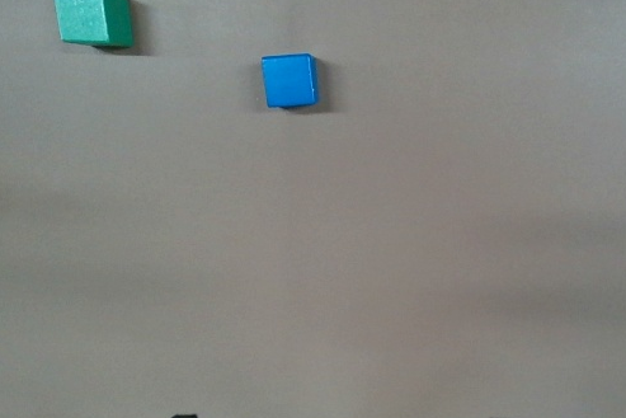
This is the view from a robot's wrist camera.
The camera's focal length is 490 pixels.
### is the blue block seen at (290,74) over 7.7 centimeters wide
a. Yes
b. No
b

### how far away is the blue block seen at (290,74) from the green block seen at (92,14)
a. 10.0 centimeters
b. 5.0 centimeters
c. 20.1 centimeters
c

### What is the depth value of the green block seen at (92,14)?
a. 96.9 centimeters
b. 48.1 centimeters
b

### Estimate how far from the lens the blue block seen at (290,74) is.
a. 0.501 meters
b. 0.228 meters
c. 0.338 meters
a

